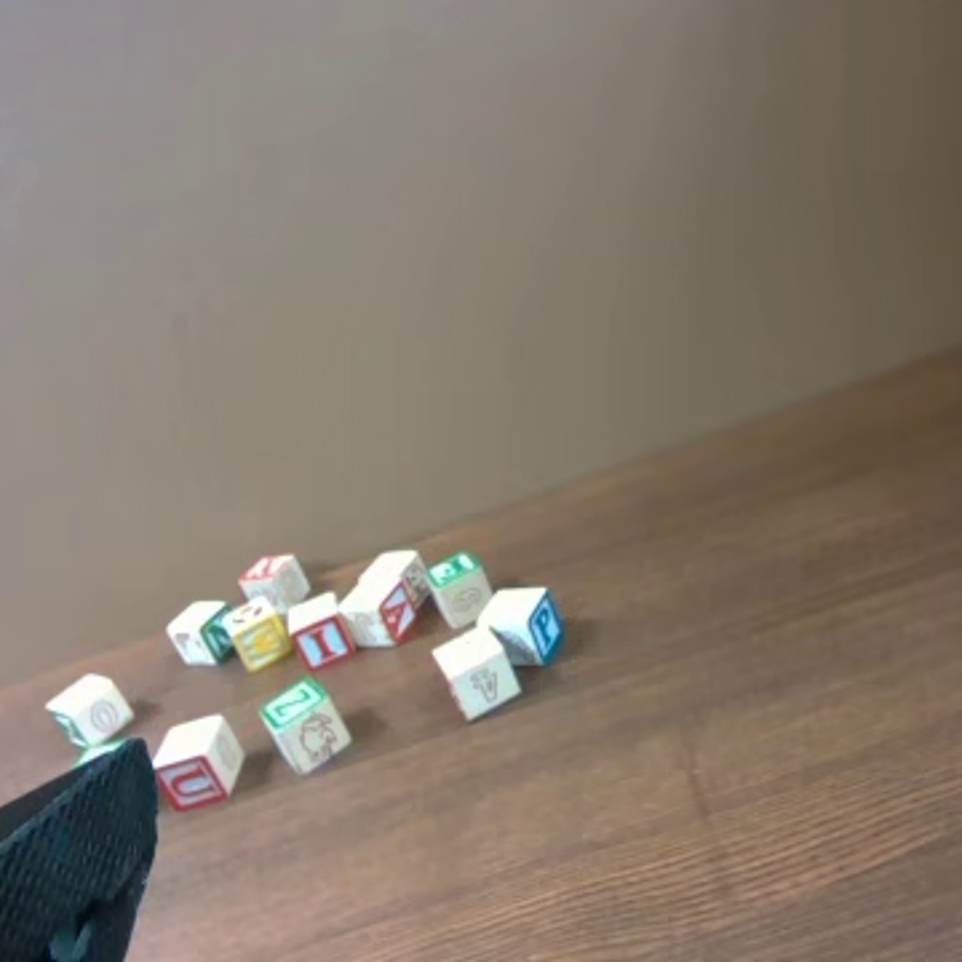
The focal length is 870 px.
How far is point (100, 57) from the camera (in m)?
0.50
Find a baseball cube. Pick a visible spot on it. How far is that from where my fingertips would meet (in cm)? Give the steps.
Where the fingertips would meet: at (571, 797), depth ≈ 9.5 cm
Baseball cube: at (300, 717), depth ≈ 42.7 cm
Forward = object depth − fingertip depth = 42.7 − 9.5 = 33.2 cm
Right of the fingertips ≈ -13.4 cm
Down from the fingertips ≈ 8.3 cm
Total distance = √(forward² + right² + down²) = √(33.2² + (-13.4)² + 8.3²) = 36.8 cm
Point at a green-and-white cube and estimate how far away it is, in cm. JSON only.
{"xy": [455, 575], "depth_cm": 50.3}
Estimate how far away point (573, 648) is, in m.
0.46
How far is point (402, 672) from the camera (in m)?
0.49
